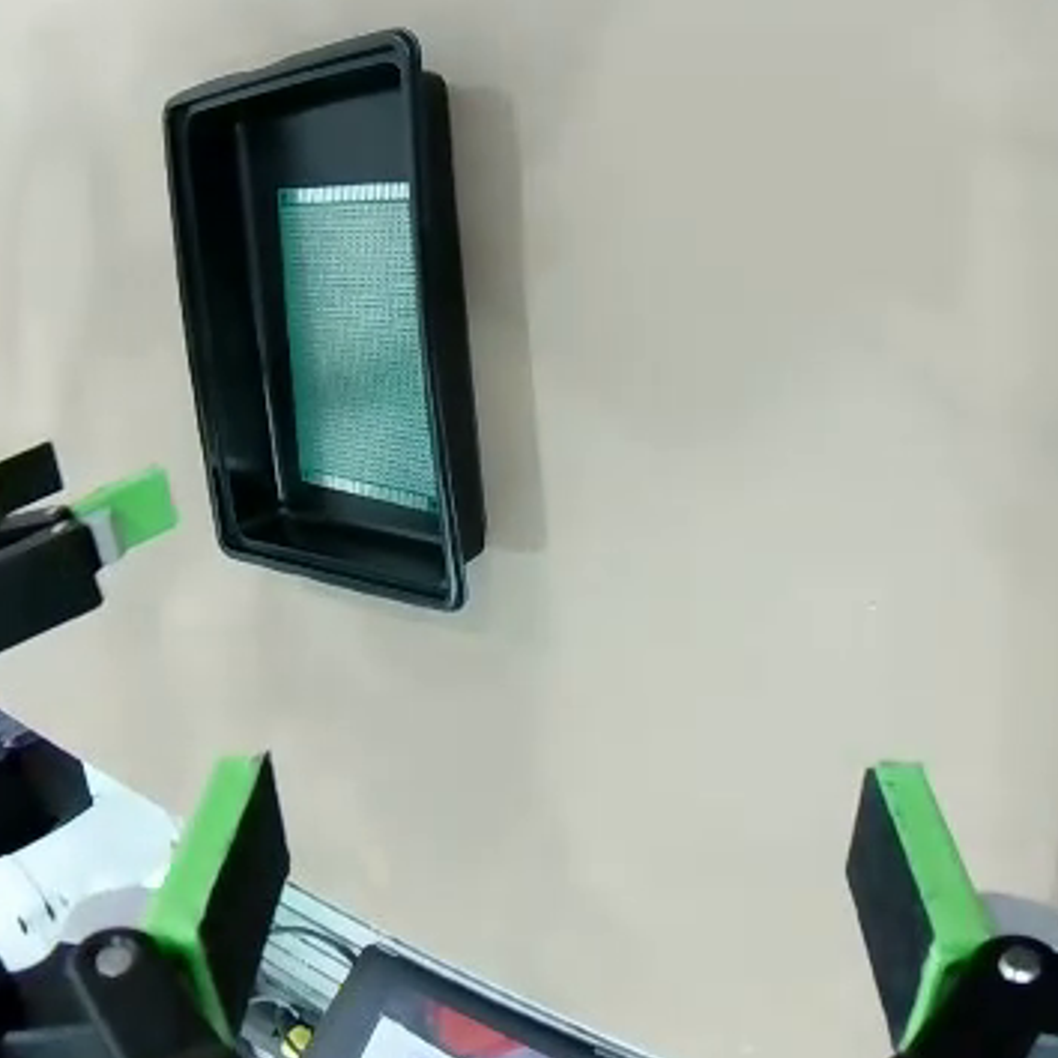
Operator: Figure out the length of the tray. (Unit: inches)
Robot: approx. 7.5 inches
